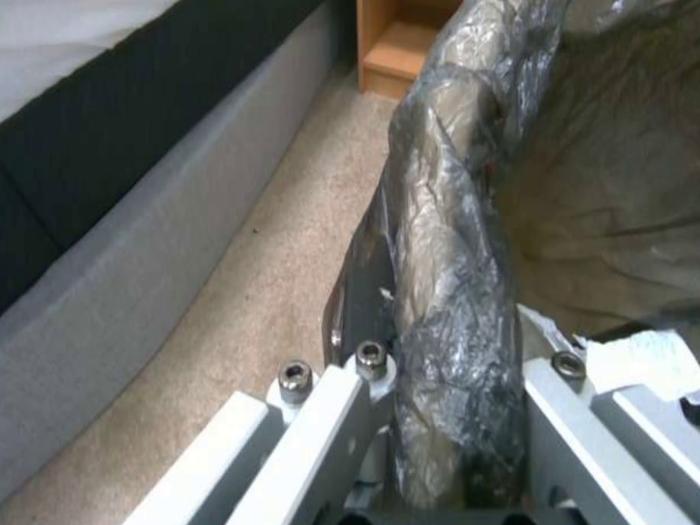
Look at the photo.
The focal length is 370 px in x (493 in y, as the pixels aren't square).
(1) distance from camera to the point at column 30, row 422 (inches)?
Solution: 18.5
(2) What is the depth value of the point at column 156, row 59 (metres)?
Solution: 0.460
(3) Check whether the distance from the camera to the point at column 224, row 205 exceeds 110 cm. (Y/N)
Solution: N
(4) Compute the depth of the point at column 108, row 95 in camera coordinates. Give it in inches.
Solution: 16.5
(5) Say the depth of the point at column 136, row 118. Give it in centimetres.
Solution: 46.0
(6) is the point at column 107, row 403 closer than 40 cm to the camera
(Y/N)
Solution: N
